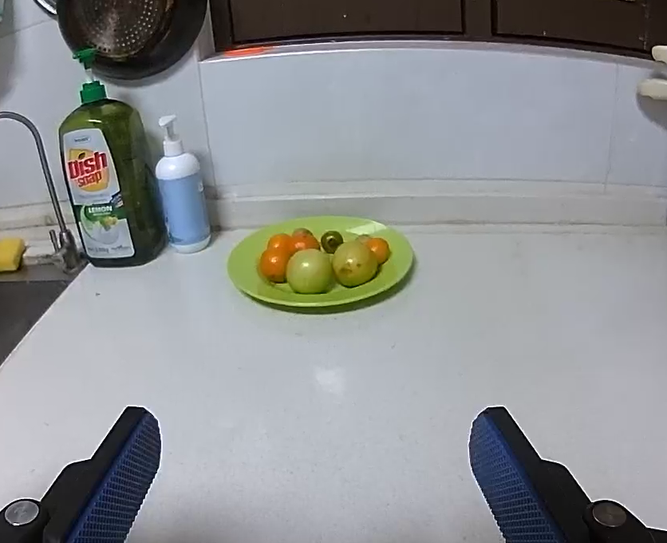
1. Estimate how far from the lens the spot at pixel column 518, row 239 is. Roughly is fine.
65cm
2. the depth at the spot at pixel column 482, row 65? Roughly is fine.
60cm
3. Is the distance from the camera to the spot at pixel column 67, row 404 smaller than the distance from the camera to the spot at pixel column 376, row 534?
no
